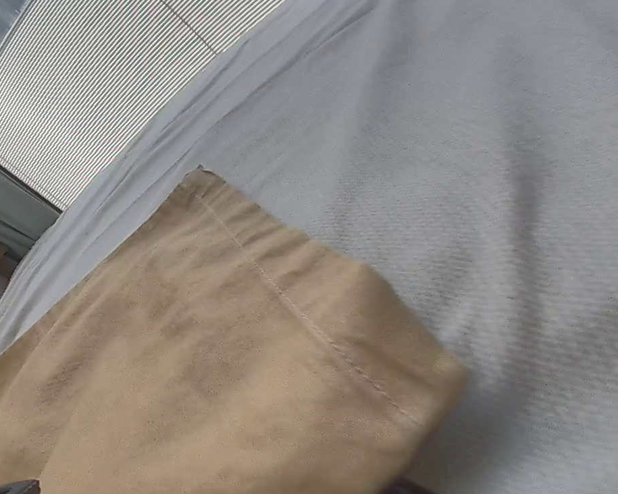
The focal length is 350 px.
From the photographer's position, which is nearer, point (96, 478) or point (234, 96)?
point (96, 478)

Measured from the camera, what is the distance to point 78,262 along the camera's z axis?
0.37 m

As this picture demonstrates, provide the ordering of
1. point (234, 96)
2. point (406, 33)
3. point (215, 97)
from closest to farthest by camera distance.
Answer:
point (406, 33), point (234, 96), point (215, 97)

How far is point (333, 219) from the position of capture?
14.3 cm

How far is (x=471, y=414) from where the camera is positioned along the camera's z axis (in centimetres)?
7.3

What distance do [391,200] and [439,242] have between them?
3.0cm

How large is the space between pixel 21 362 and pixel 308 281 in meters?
0.26

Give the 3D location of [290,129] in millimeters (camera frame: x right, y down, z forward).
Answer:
(-10, -76, 230)

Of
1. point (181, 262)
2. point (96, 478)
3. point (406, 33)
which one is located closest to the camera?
point (96, 478)

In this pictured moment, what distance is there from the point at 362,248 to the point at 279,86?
0.770 ft

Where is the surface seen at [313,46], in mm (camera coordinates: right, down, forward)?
(13, -192, 327)

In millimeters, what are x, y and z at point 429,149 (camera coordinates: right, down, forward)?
(47, -38, 139)

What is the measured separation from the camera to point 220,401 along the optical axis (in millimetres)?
87

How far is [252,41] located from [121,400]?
68.6 cm

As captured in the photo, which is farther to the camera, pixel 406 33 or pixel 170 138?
pixel 170 138

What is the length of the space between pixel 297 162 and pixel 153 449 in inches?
6.17

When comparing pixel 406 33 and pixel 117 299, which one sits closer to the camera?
pixel 117 299

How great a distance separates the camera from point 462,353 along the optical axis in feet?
0.27

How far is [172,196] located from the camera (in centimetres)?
25.0

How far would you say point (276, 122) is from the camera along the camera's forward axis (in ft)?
0.83

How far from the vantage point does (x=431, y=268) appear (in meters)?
0.10

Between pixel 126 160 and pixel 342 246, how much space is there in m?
0.67

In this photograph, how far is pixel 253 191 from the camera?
0.20m
